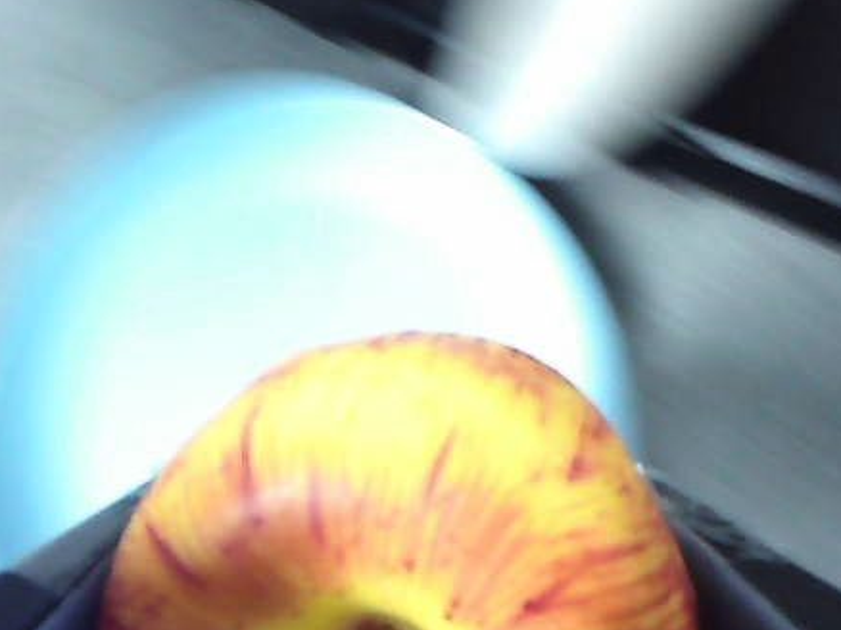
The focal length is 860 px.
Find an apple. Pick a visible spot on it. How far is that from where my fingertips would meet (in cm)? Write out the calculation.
Where the fingertips would meet: pixel (406, 492), depth ≈ 13.4 cm
Apple: pixel (411, 529), depth ≈ 8.6 cm
Ahead = object depth − fingertip depth = 8.6 − 13.4 = -4.8 cm
Right of the fingertips ≈ 0.1 cm
Down from the fingertips ≈ -0.6 cm
Total distance = √(ahead² + right² + down²) = √((-4.8)² + 0.1² + (-0.6)²) = 4.8 cm
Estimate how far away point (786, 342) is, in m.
0.23
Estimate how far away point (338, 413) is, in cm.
9.1
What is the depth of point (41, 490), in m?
0.27
